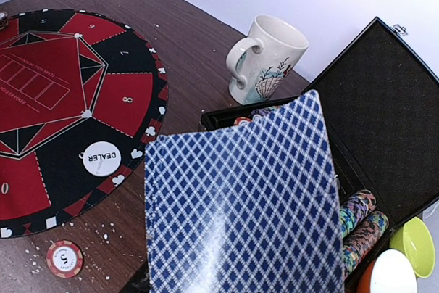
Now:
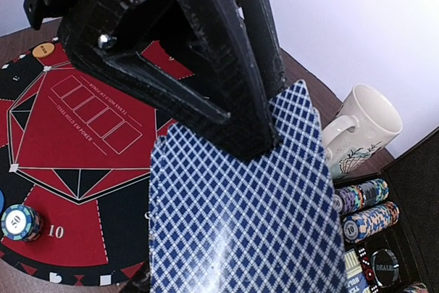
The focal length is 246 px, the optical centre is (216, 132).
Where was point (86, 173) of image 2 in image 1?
[23, 131]
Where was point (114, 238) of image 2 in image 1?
[53, 182]
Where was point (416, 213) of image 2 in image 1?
[344, 127]
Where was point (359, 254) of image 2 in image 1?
hidden
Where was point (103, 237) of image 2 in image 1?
[44, 183]
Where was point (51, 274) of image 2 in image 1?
[2, 230]
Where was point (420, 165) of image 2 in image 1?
[338, 83]
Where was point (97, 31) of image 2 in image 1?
moved
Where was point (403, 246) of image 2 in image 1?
[338, 158]
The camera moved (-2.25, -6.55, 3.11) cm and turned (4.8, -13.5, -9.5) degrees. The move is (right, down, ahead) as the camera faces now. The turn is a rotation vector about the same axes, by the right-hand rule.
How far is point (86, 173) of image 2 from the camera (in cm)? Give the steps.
In image 1: (23, 131)
Lens distortion: too large to triangulate
Estimated depth ≈ 27.5 cm
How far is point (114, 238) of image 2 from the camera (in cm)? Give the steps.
In image 1: (53, 182)
Lens distortion: too large to triangulate
Estimated depth ≈ 23.8 cm
